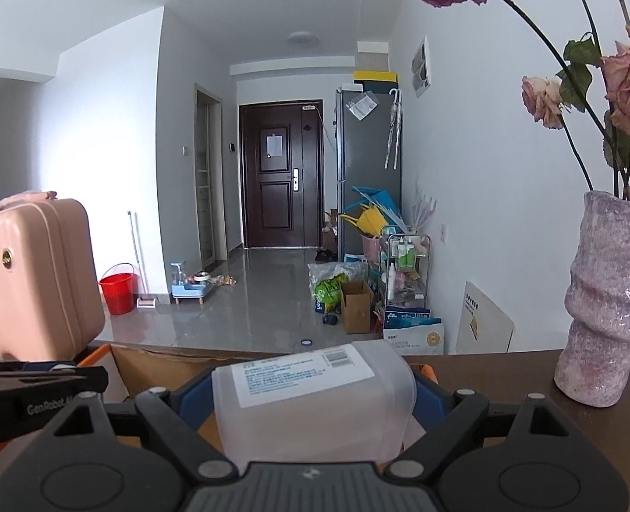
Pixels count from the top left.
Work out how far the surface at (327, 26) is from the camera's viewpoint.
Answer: 2.83m
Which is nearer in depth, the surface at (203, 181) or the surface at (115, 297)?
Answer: The surface at (115, 297)
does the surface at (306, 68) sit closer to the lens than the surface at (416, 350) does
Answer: No
